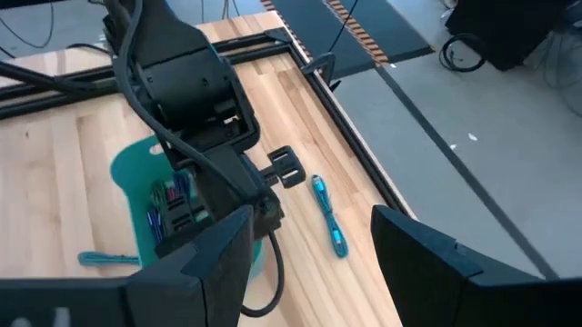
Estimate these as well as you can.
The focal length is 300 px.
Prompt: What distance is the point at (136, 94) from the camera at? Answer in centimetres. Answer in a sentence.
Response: Seen from the camera, the point at (136, 94) lies at a depth of 22.4 centimeters.

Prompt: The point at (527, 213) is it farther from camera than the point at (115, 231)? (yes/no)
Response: Yes

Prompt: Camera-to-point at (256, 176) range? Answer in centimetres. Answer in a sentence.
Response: The point at (256, 176) appears at a camera distance of 24.6 centimeters.

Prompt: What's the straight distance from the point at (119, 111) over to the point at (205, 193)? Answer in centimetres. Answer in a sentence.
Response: The point at (205, 193) lies at a distance from the point at (119, 111) of about 52.8 centimeters.

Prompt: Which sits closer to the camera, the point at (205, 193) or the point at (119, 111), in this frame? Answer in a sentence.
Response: Between the point at (205, 193) and the point at (119, 111), the one more in the foreground is the point at (205, 193).

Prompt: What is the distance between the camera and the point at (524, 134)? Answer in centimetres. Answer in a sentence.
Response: From the lens, the point at (524, 134) is about 190.0 centimeters away.

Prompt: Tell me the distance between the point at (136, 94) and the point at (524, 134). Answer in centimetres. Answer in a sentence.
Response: From the point at (136, 94) to the point at (524, 134) it is 235.0 centimeters.

